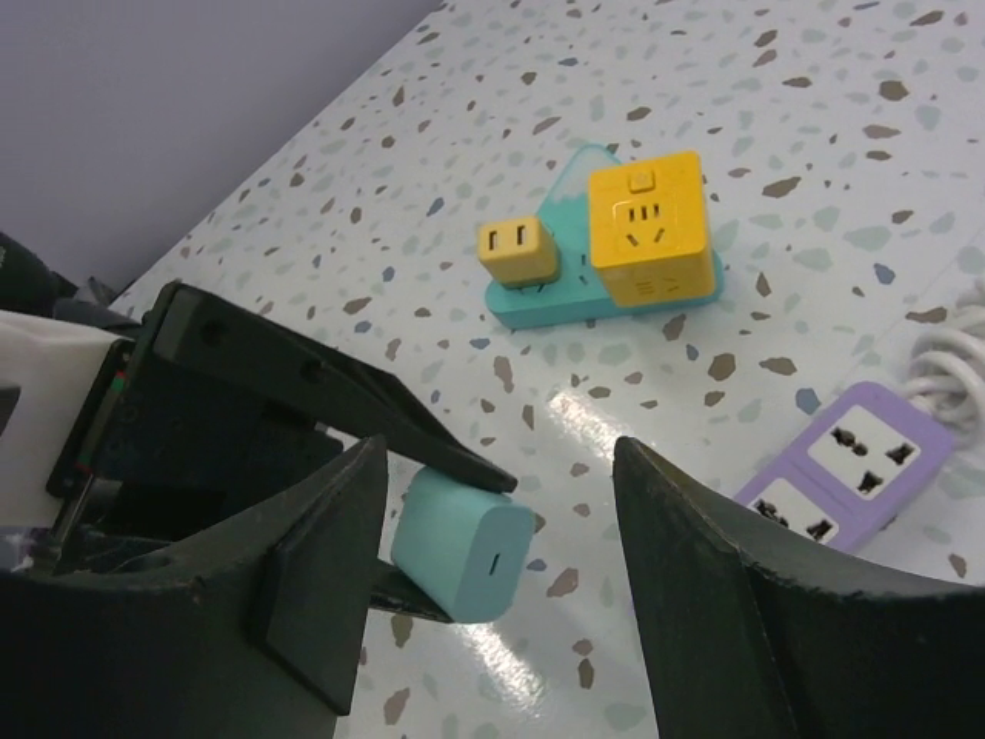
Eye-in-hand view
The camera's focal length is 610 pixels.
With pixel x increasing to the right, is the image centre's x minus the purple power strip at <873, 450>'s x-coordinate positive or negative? negative
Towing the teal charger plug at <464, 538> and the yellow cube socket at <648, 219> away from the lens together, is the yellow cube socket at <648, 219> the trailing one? no
